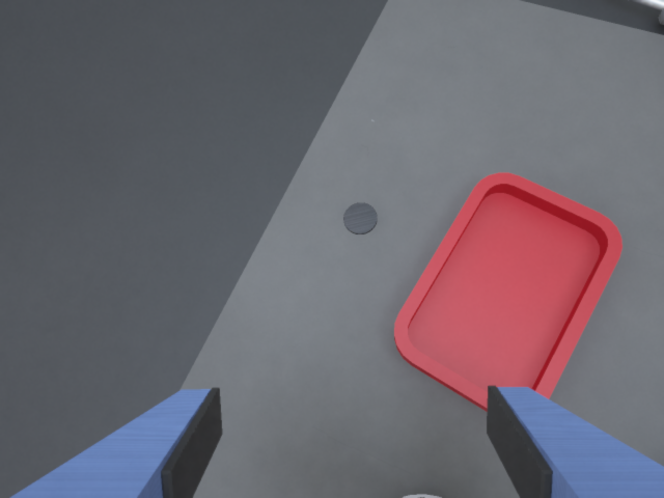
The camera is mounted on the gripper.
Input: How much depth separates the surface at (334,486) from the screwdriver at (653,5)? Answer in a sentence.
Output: The extra depth of the screwdriver at (653,5) over the surface at (334,486) is 0.059 meters.
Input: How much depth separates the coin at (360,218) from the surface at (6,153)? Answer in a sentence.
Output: The extra depth of the surface at (6,153) over the coin at (360,218) is 0.054 meters.
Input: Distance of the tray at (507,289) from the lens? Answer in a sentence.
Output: The depth of the tray at (507,289) is 0.274 meters.
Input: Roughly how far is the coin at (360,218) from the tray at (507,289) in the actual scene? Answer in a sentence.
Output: Taking depth into account, the coin at (360,218) and the tray at (507,289) are 0.093 meters apart.
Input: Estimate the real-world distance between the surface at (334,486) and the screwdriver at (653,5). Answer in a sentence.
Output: The real-world distance between the surface at (334,486) and the screwdriver at (653,5) is approximately 0.345 meters.
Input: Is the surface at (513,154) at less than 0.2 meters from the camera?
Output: no
